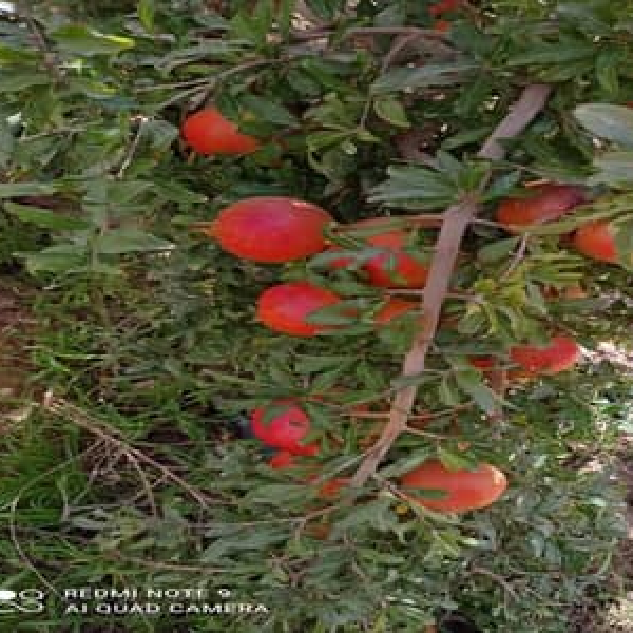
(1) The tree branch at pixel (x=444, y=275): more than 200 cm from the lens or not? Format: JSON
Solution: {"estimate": false}
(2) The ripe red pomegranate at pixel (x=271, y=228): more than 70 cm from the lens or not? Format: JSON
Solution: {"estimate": true}
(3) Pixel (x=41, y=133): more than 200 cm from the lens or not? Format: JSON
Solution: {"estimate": false}
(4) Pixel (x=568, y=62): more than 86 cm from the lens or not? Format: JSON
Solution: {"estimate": true}
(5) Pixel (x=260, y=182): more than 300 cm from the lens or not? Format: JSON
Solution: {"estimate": false}
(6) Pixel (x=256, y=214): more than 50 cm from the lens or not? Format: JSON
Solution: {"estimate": true}
